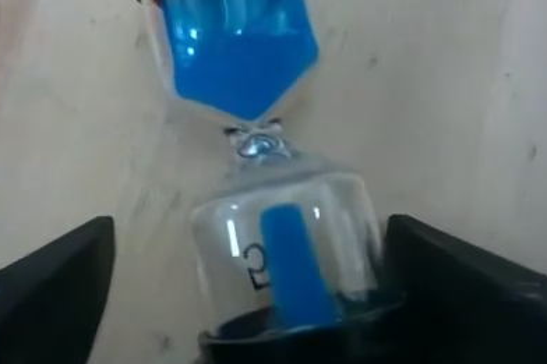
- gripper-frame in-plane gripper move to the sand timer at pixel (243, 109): 0.4 cm to the left, 3.2 cm up
